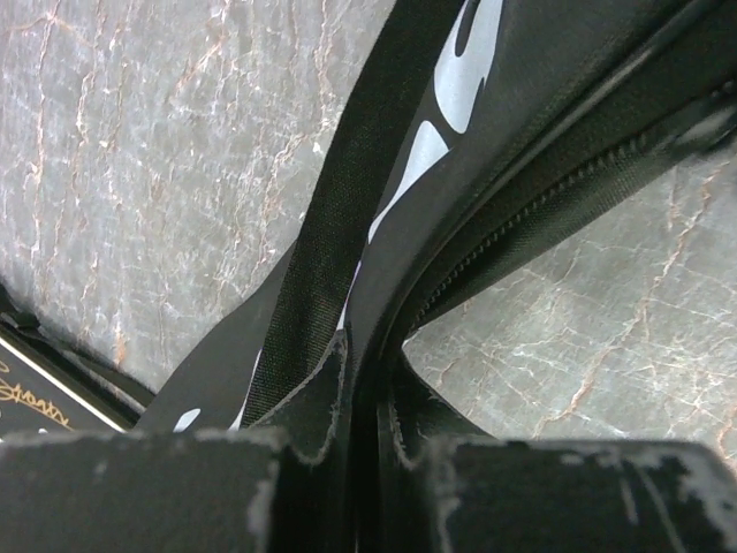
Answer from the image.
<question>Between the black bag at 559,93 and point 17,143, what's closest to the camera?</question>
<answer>the black bag at 559,93</answer>
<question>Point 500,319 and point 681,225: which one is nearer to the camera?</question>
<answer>point 681,225</answer>
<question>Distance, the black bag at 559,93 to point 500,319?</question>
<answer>about 15.7 cm</answer>
